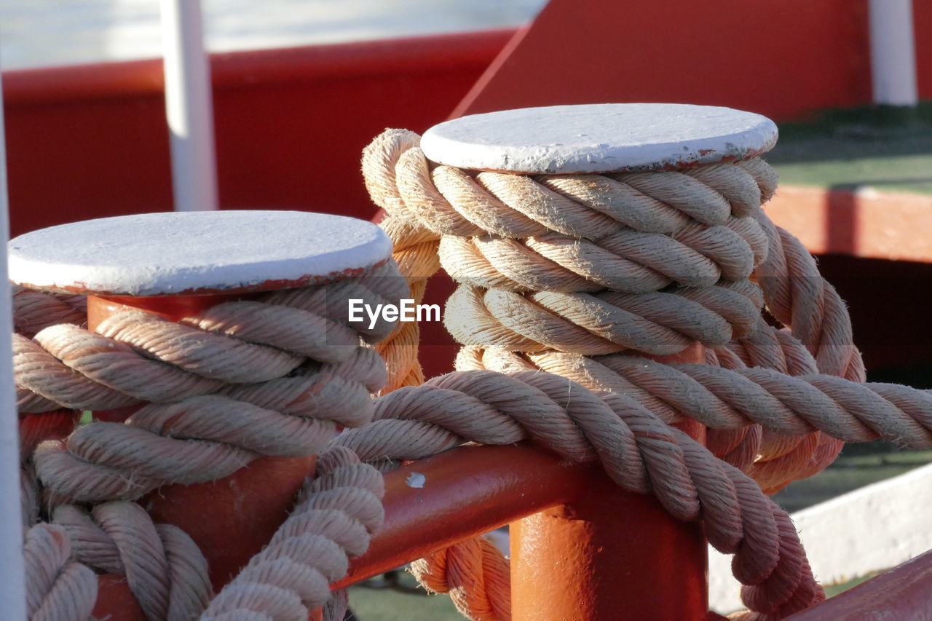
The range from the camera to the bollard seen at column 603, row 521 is 1.24 meters.
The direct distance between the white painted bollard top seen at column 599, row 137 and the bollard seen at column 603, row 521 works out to 0.27 meters.
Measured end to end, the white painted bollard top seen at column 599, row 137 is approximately 0.25 meters.
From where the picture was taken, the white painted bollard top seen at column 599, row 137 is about 1.26 meters away.
